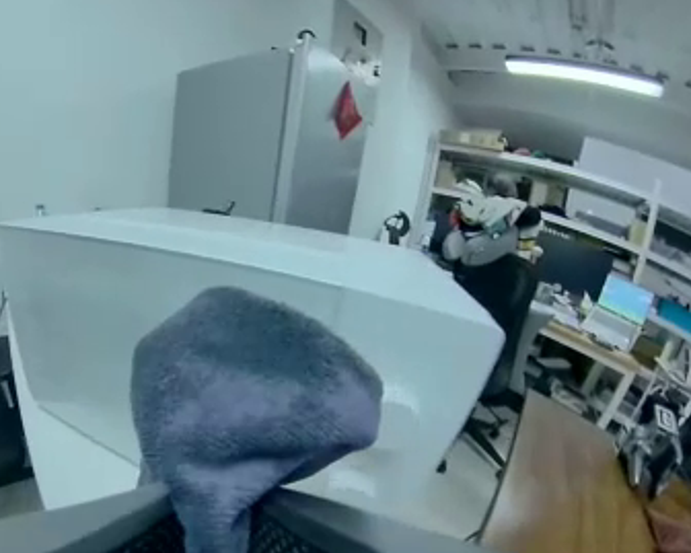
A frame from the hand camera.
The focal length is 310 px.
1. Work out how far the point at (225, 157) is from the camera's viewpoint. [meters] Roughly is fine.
~0.93 meters.
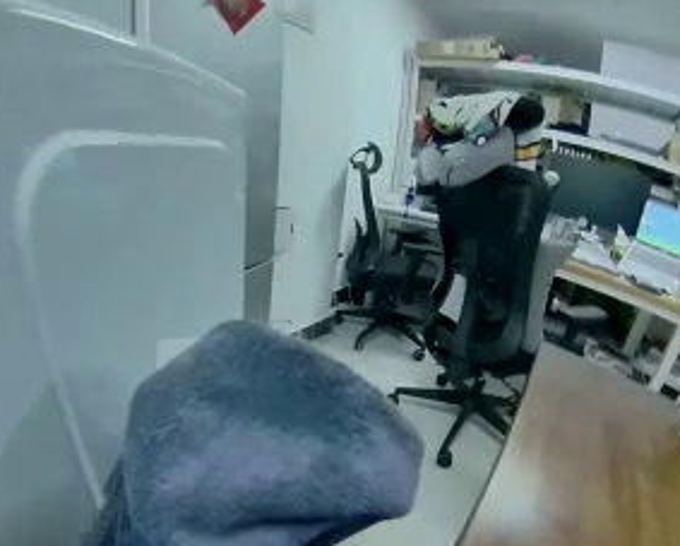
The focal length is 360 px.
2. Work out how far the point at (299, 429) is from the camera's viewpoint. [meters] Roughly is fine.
~0.07 meters.
